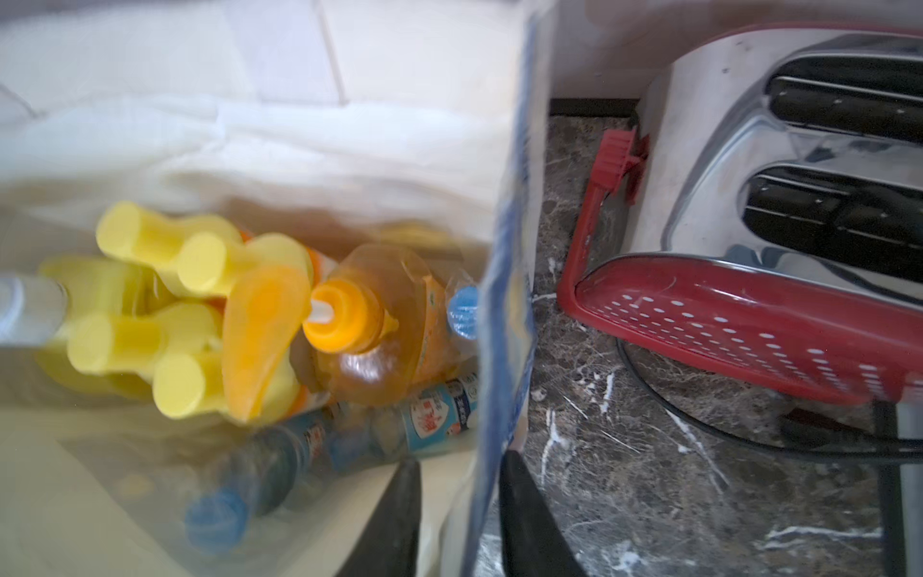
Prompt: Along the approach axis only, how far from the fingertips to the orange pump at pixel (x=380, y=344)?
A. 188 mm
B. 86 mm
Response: B. 86 mm

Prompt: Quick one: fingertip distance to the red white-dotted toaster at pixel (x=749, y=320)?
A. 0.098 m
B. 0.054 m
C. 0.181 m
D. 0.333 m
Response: C. 0.181 m

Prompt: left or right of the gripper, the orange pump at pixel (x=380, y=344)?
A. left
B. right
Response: A. left

